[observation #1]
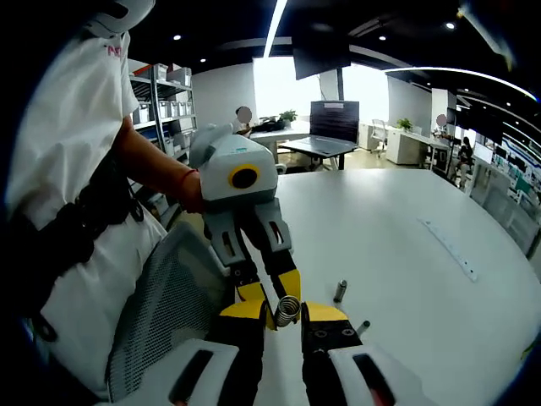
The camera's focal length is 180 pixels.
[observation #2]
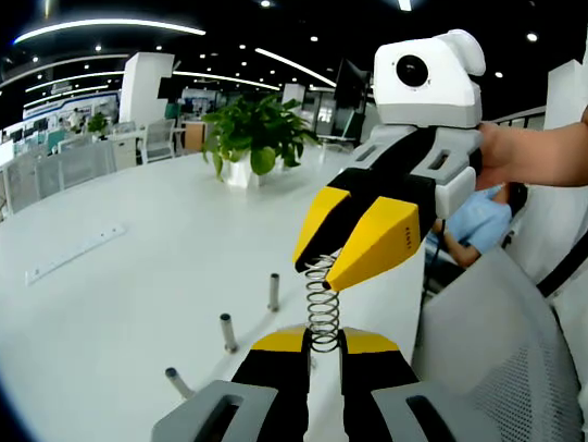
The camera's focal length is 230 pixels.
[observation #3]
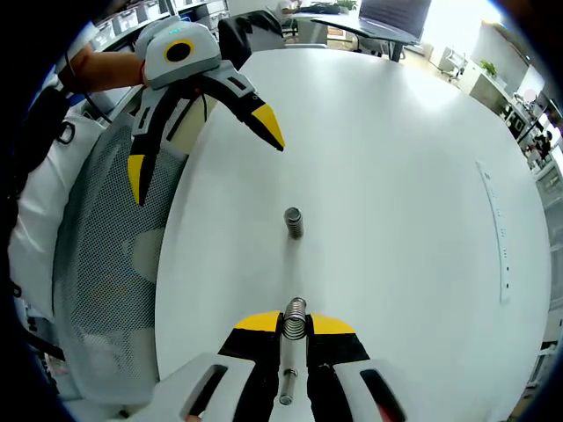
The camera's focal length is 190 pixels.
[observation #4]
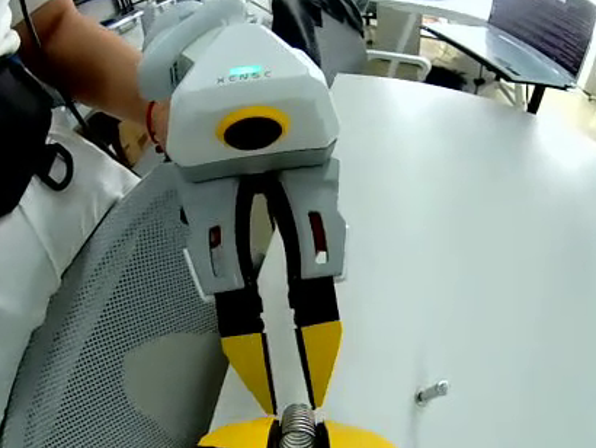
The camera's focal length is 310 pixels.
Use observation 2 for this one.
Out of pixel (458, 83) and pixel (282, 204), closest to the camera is pixel (458, 83).
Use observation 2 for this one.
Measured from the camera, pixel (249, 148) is 24.9 inches away.
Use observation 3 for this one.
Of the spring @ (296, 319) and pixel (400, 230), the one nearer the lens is the spring @ (296, 319).
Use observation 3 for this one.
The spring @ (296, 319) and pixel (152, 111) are 8.7 inches apart.
